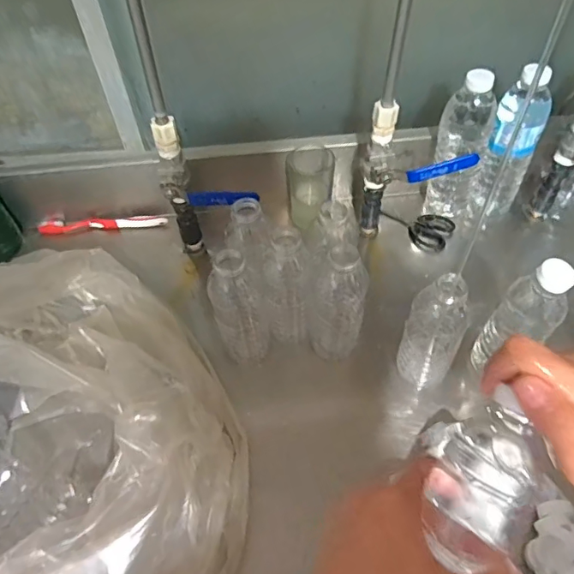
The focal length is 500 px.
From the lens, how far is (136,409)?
1.441 ft

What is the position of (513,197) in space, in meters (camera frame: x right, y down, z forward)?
(0.327, -0.129, 0.722)

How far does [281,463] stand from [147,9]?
1.997 ft

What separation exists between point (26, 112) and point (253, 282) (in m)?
0.49

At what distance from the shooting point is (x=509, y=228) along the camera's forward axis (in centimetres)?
73.4

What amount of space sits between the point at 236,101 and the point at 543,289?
19.82 inches

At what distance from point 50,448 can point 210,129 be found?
1.572ft

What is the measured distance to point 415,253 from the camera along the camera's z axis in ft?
2.28

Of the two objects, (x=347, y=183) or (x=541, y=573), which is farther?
(x=347, y=183)

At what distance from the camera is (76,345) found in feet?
1.90

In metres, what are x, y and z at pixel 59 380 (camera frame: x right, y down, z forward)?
(-0.254, 0.105, 0.557)

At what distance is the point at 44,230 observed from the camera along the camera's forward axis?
2.415ft

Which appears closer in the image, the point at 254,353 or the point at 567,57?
the point at 254,353

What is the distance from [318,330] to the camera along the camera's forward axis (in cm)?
58.3

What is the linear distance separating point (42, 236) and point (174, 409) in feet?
1.42

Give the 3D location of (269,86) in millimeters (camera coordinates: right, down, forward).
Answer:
(-26, -299, 744)

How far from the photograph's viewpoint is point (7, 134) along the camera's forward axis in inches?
30.37

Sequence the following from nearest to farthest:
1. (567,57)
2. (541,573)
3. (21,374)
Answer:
(541,573) < (21,374) < (567,57)

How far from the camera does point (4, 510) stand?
0.48 m

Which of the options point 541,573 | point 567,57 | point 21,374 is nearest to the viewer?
point 541,573

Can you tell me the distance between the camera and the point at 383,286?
2.286 feet

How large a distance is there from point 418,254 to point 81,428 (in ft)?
1.57
